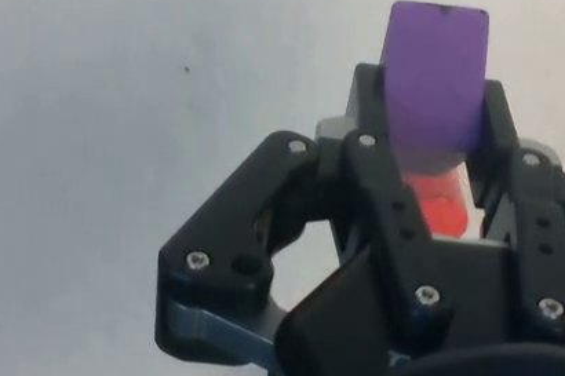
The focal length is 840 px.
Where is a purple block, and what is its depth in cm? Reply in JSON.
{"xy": [434, 51], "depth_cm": 21.5}
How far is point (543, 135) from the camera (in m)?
0.425
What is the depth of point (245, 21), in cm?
39.0
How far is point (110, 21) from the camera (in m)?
0.392
